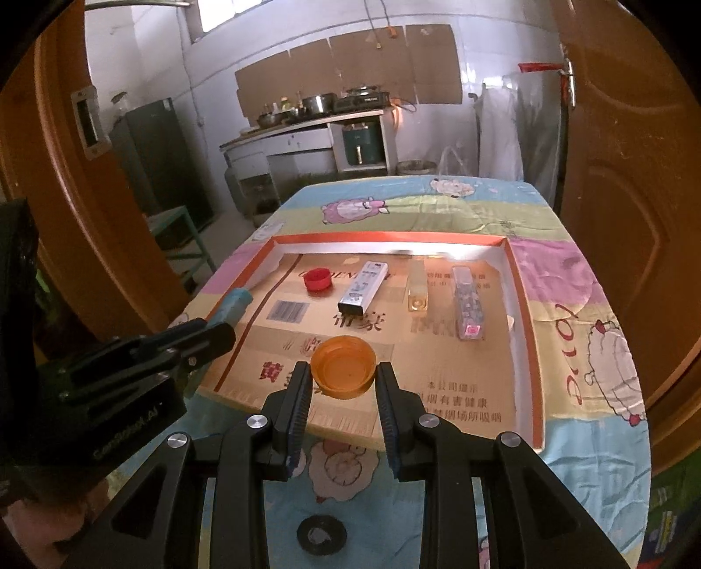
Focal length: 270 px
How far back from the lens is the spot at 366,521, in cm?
That's 12.6 centimeters.
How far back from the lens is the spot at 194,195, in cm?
That's 230.3 centimeters.
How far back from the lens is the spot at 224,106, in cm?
That's 182.1 centimeters.
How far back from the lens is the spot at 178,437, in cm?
That's 6.2 centimeters.
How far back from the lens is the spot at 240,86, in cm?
That's 166.2 centimeters.
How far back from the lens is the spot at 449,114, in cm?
That's 147.6 centimeters.
